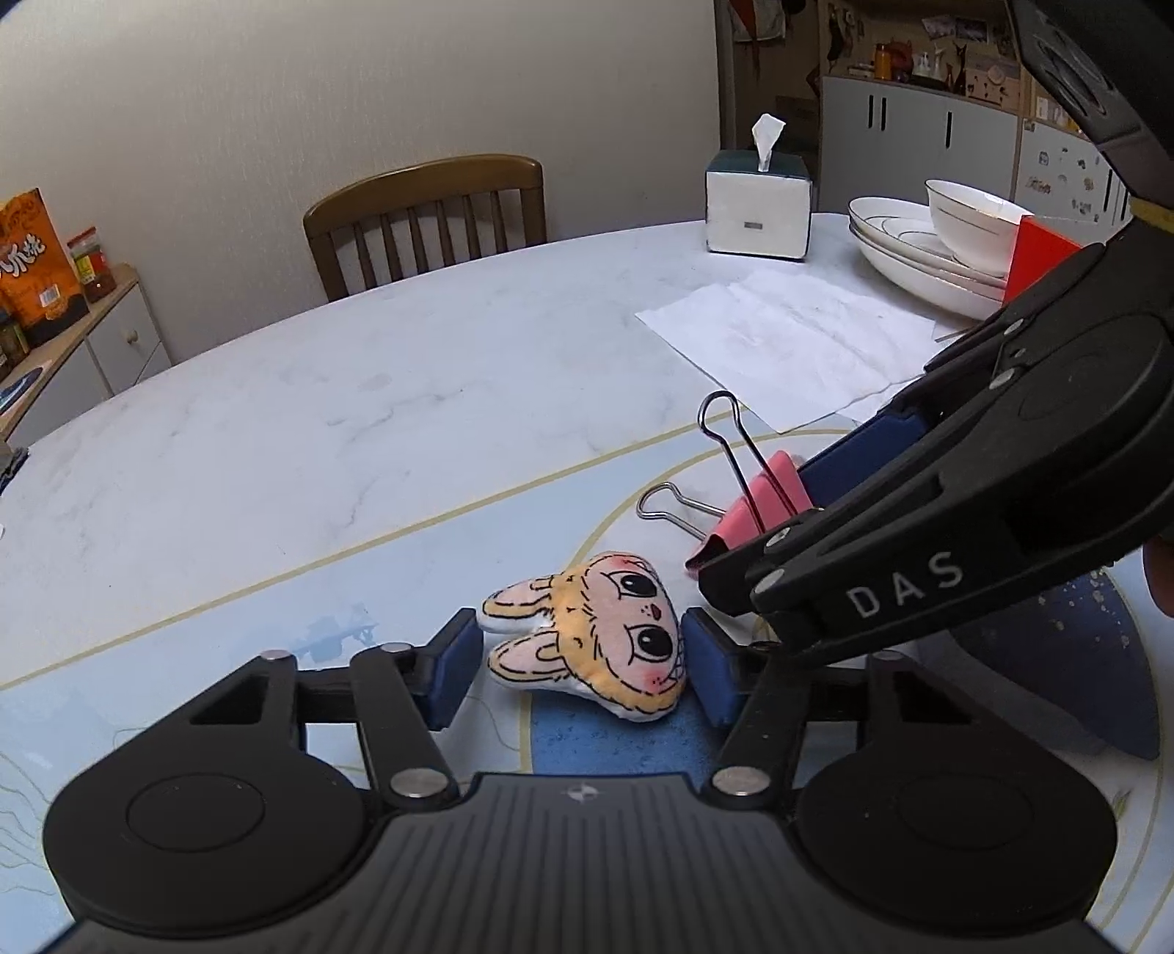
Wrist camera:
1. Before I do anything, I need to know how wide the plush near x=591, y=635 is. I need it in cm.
Approx. 5.2cm.
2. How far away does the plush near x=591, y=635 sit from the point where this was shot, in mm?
Approx. 138mm.
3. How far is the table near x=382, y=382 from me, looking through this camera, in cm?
Approx. 31.0cm.
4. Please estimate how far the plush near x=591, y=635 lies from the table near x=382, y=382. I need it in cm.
Approx. 23.4cm.
